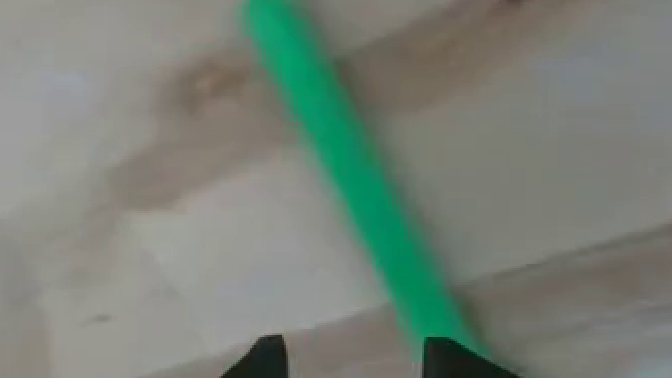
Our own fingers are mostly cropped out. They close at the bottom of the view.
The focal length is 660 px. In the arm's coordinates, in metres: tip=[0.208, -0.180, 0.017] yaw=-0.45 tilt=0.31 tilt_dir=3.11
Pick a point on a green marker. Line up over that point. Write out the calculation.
Green marker: at (344, 159)
Going straight down, the gripper lands at: (375, 283)
Offset right in the image ≈ -0.007 m
Offset up in the image ≈ 0.026 m
Image right, in the arm's axes = (cos(yaw), sin(yaw)) = (cos(-0.45), sin(-0.45)) = (0.900, -0.435)
Image up, in the arm's axes = (-sin(yaw), cos(yaw)) = (0.435, 0.900)
Move = offset right × image right + offset up × image up = -0.007 × (0.900, -0.435) + 0.026 × (0.435, 0.900) = (0.005, 0.026) m
New position = tip + move = (0.208, -0.180) + (0.005, 0.026) = (0.213, -0.154) m
Distance to move = √(0.005² + 0.026²) = 0.026 m
Lined up already (within 0.02 m)? 0.026 ≥ 0.02, so no
